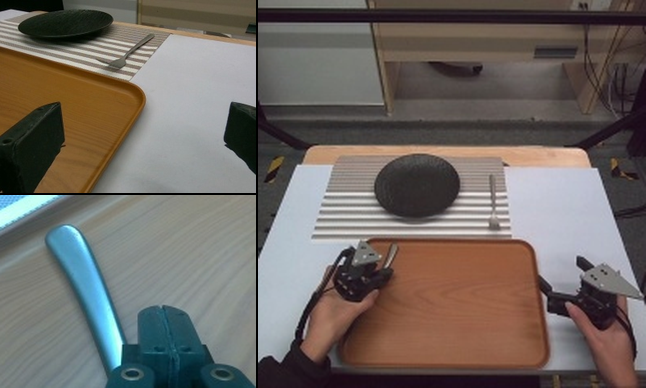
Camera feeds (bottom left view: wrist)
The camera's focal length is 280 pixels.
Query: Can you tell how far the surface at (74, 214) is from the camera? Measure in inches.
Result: roughly 5.8 inches
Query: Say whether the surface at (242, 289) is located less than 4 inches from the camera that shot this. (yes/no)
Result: no
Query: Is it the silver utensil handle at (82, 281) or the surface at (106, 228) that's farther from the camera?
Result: the surface at (106, 228)
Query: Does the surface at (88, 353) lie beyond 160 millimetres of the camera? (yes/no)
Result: no
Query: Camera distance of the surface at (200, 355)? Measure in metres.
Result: roughly 0.075 metres
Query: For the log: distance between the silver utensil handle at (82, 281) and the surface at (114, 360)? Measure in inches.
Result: roughly 1.6 inches
